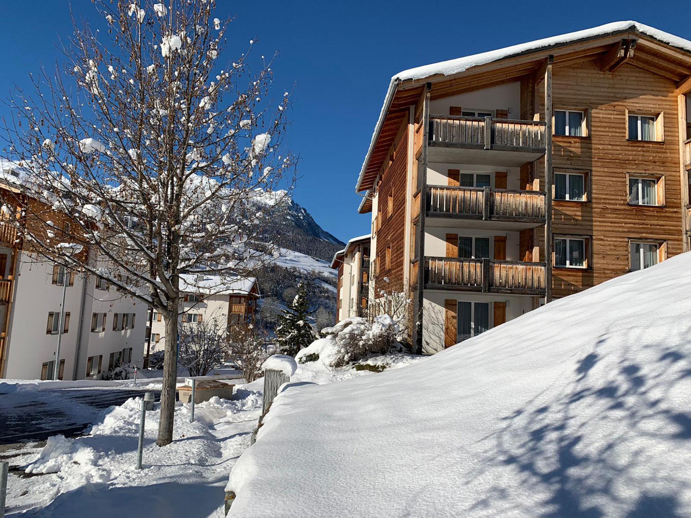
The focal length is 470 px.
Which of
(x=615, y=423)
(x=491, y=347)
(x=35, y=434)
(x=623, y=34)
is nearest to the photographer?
(x=615, y=423)

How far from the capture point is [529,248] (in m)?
18.3

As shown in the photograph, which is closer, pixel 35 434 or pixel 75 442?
pixel 75 442

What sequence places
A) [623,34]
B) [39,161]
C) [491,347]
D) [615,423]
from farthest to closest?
[623,34] > [39,161] > [491,347] > [615,423]

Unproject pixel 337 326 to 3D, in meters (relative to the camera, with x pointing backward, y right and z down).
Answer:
(-17.94, -0.29, 2.57)

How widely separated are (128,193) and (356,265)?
27.8 meters

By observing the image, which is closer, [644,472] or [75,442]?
[644,472]

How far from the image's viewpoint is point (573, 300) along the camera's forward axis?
6.04 metres

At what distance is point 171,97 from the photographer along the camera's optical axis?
7715 millimetres

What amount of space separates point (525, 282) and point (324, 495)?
15536mm

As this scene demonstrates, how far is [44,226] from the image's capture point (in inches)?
308

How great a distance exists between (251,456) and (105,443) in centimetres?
555

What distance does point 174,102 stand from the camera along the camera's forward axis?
773 centimetres

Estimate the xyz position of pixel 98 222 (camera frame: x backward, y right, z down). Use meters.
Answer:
(-7.47, -3.89, -0.58)

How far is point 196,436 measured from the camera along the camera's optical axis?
28.0 ft

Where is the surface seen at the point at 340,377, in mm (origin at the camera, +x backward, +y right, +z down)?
(-14742, -162, 3671)

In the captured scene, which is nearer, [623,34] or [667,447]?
[667,447]

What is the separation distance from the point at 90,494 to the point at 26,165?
193 inches

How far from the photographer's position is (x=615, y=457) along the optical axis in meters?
2.44

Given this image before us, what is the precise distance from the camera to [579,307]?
17.4ft

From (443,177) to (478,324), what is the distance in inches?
232

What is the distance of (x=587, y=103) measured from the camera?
62.8ft

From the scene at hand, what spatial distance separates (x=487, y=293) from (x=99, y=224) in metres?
12.8
